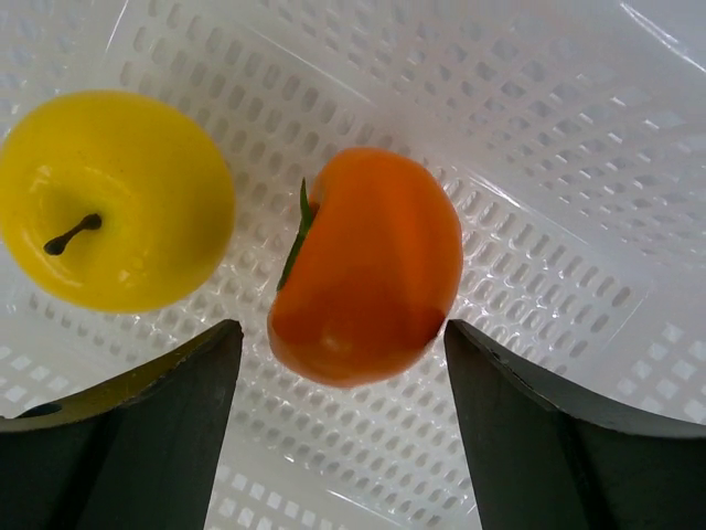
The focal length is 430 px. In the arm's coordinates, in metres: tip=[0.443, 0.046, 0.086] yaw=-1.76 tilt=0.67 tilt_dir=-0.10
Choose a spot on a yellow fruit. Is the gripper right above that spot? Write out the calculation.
Yellow fruit: pixel (121, 157)
Going straight down, the gripper lands at: (342, 327)
Error right in the picture ≈ -0.067 m
Error up in the picture ≈ 0.056 m
Picture right, in the arm's axes = (cos(yaw), sin(yaw)) = (cos(-1.76), sin(-1.76)) = (-0.188, -0.982)
Picture up, in the arm's axes = (-sin(yaw), cos(yaw)) = (0.982, -0.188)
Move = error right × picture right + error up × picture up = -0.067 × (-0.188, -0.982) + 0.056 × (0.982, -0.188) = (0.068, 0.055) m
Target = tip + move = (0.443, 0.046) + (0.068, 0.055) = (0.511, 0.101) m
Length of the move = √(0.068² + 0.055²) = 0.087 m
Lined up (within 0.02 m)? 0.087 ≥ 0.02, so no
